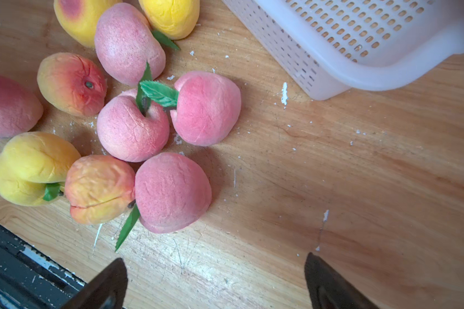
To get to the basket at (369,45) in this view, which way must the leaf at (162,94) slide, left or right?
right

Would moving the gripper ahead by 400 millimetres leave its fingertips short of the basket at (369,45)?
no

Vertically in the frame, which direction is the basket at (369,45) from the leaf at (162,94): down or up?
up

